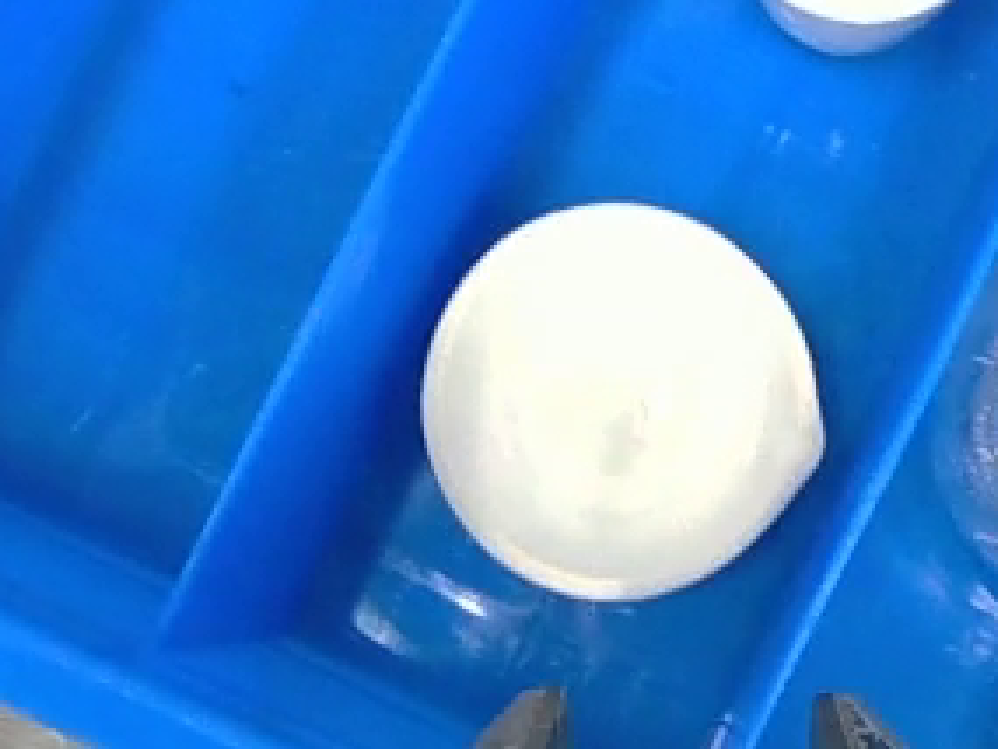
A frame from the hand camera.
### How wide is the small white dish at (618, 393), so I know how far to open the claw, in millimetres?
Approx. 64 millimetres.

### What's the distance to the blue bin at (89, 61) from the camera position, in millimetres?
Approx. 252 millimetres.

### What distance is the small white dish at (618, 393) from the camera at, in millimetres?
Approx. 227 millimetres.

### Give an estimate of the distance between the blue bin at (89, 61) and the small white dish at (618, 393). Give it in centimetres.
Approx. 12.2 centimetres.

